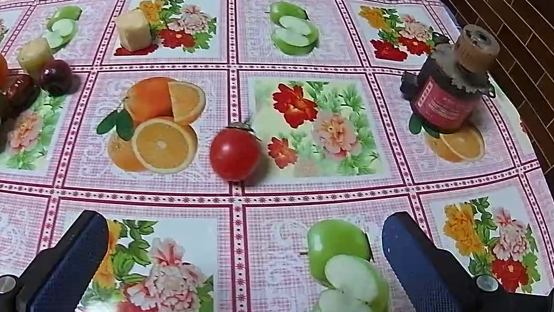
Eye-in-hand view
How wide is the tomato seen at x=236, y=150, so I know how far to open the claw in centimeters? It's about 3.1 cm across.
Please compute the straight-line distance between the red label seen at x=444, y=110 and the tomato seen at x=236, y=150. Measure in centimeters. roughly 17.1 cm
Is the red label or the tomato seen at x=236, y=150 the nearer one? The closer one is the tomato.
